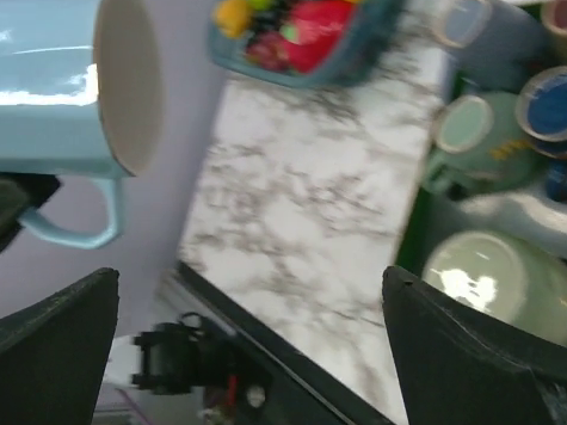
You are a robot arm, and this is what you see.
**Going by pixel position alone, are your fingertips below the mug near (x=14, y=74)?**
Yes.

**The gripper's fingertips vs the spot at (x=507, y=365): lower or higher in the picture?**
The gripper's fingertips are higher in the picture.

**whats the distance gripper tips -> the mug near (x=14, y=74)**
It's 11.1 centimetres.

